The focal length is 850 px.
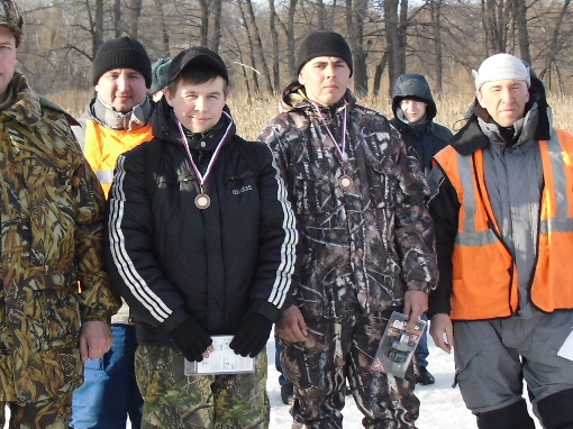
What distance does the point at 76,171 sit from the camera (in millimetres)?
2848

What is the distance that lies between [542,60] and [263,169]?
120 feet

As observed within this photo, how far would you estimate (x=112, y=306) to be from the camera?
288 centimetres

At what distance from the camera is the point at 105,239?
9.60 ft

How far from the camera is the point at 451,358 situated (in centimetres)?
611

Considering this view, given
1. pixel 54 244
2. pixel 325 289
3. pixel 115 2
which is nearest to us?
pixel 54 244

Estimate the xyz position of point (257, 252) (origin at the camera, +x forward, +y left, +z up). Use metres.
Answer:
(3.02, 0.10, -0.13)

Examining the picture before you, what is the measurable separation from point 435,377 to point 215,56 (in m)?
3.28

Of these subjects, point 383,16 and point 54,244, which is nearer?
point 54,244

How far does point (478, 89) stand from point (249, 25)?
112ft

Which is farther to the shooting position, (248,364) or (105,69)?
(105,69)

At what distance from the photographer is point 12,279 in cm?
261

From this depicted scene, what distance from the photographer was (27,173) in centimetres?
267

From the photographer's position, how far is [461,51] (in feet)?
112

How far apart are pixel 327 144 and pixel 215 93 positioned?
53 cm

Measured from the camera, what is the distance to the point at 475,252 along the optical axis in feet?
11.1

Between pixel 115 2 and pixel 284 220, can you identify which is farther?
pixel 115 2

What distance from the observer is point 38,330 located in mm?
2656

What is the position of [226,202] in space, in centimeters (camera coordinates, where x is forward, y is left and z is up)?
(294, 21, 4)

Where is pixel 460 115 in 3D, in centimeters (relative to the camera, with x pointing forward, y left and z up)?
(1517, -294, 168)

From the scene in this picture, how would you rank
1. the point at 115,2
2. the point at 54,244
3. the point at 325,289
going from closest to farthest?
the point at 54,244
the point at 325,289
the point at 115,2

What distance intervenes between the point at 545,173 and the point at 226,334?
140 centimetres

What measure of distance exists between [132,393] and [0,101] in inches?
52.5
